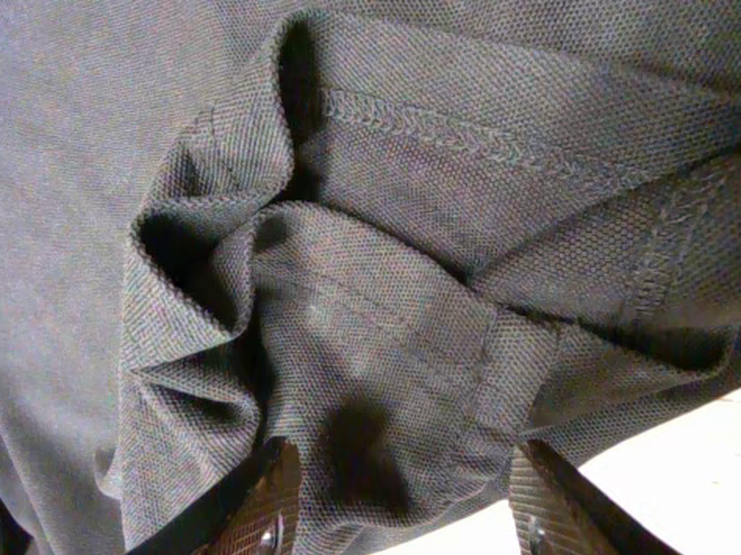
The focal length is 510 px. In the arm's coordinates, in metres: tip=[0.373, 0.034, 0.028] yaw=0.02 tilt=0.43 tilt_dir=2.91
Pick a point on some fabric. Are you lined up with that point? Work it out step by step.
Fabric: pixel (405, 233)
Where the gripper would land: (438, 414)
Gap right in the image ≈ -0.012 m
Gap up in the image ≈ 0.037 m
Image right, in the arm's axes = (cos(yaw), sin(yaw)) = (cos(0.02), sin(0.02)) = (1.000, 0.020)
Image up, in the arm's axes = (-sin(yaw), cos(yaw)) = (-0.020, 1.000)
Move = gap right * image right + gap up * image up = -0.012 * (1.000, 0.020) + 0.037 * (-0.020, 1.000) = (-0.013, 0.037) m
Target = tip + move = (0.373, 0.034) + (-0.013, 0.037) = (0.360, 0.071) m
Distance to move = sqrt((-0.013)^2 + 0.037^2) = 0.039 m
Lined up (within 0.02 m)? 0.039 >= 0.02, so no
